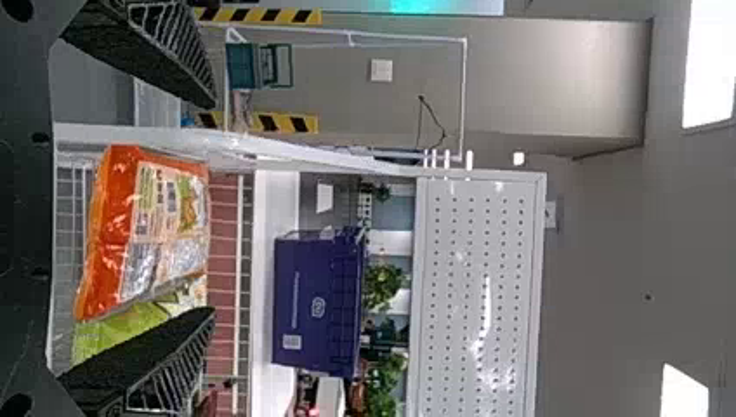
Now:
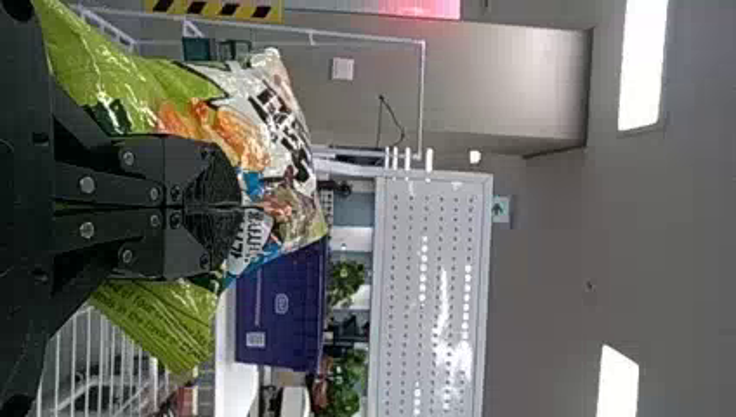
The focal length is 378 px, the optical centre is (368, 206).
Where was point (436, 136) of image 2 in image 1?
[478, 136]
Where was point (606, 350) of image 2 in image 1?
[668, 370]
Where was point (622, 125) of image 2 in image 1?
[687, 122]
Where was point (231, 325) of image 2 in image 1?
[267, 328]
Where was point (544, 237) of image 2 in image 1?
[595, 243]
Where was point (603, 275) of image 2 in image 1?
[664, 286]
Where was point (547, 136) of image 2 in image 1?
[600, 135]
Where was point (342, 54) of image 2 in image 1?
[381, 55]
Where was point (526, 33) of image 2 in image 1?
[578, 27]
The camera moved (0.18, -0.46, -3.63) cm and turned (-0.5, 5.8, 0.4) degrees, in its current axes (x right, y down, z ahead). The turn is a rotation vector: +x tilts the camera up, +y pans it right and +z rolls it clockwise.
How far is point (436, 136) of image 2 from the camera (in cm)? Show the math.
Match in image 1: (478, 136)
Lens distortion: small
With the camera's turn undone = (478, 136) rotated by (0.5, -5.8, -0.4) degrees = (437, 134)
Parallax in y = 134 - 136 = -2 px, too small to triangulate
Depth by eye: about 241.7 cm
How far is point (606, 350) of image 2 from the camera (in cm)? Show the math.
Match in image 1: (668, 370)
Lens distortion: small
With the camera's turn undone = (668, 370) rotated by (0.5, -5.8, -0.4) degrees = (610, 353)
Parallax in x = 610 - 606 = 4 px, too small to triangulate
Depth by eye: about 203.9 cm
